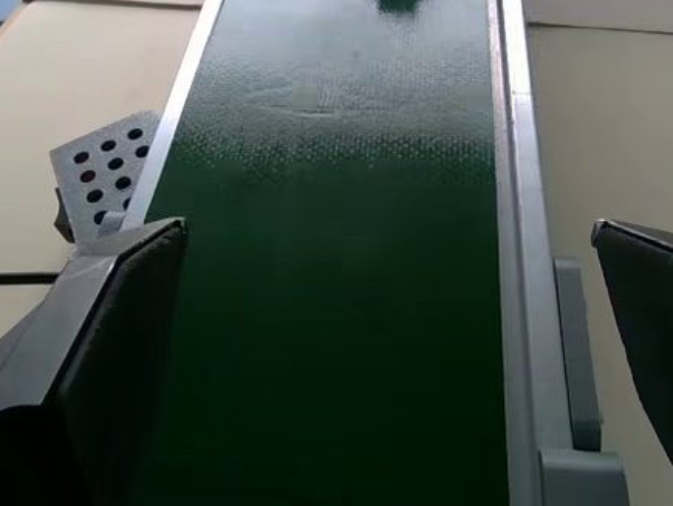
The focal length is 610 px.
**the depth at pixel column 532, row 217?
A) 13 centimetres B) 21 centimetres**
A

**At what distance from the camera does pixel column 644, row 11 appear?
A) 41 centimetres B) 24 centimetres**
B

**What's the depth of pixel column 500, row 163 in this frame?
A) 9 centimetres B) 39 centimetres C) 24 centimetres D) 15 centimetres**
D

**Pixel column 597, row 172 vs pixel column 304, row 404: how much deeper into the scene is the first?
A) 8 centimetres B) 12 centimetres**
A

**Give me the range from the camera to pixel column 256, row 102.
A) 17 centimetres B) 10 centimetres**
A

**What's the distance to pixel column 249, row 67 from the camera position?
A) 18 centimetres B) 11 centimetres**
A

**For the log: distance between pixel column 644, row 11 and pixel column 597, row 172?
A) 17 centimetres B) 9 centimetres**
B

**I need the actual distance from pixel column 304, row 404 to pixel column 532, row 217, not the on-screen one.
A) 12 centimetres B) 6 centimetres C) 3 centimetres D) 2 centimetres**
B

